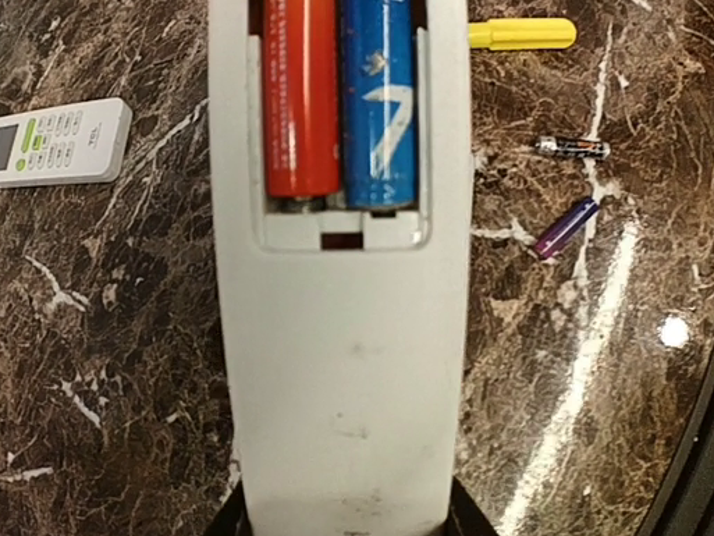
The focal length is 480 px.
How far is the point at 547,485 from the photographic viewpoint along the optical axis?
214 mm

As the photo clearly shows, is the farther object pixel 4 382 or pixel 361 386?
pixel 4 382

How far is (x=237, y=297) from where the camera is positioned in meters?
0.06

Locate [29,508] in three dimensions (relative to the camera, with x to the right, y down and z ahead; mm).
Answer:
(-216, 165, 240)

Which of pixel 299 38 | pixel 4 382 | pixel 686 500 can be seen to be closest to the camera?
pixel 299 38

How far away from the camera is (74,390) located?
25.1 cm

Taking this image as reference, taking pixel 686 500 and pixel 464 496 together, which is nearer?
pixel 464 496

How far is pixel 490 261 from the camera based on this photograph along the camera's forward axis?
23.8cm

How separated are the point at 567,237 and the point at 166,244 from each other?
0.22 meters

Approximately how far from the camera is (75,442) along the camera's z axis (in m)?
0.24

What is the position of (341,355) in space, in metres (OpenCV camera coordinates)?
(-0.002, 0.012, 0.066)

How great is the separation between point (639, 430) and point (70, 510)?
0.34 meters

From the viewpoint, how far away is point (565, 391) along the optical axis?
222 millimetres

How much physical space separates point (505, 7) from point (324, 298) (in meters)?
0.28

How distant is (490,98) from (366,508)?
0.24 m

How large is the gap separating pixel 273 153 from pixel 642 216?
24.1 cm

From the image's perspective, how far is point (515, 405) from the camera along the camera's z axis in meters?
0.22

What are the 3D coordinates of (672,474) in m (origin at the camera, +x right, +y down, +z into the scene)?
(0.172, 0.113, 0.205)

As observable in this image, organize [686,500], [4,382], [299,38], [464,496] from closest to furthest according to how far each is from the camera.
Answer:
[299,38], [464,496], [686,500], [4,382]

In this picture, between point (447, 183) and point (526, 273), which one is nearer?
point (447, 183)

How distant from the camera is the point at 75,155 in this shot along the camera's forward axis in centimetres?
26.3

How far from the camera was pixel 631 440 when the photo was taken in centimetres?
21.2
